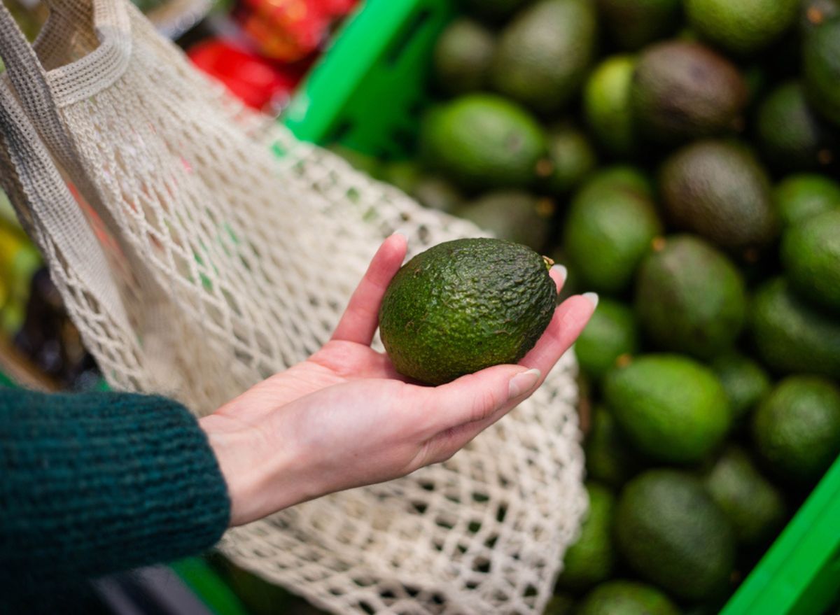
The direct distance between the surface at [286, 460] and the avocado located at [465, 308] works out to 0.111 m.
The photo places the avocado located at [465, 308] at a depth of 0.507 m.
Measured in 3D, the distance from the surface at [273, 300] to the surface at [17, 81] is 0.204 m.
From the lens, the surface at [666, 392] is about 0.636 m away.
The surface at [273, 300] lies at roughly 0.638 m from the camera.
